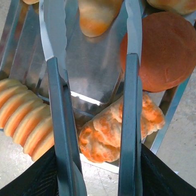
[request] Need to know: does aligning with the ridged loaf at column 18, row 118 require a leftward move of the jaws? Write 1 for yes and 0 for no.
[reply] 1
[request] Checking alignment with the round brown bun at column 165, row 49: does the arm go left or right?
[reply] Right.
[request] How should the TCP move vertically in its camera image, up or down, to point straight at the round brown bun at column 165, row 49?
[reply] Up.
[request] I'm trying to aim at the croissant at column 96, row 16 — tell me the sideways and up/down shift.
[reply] Left by 0.003 m and up by 0.070 m.
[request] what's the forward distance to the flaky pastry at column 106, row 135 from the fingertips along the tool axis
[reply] About 0.079 m.
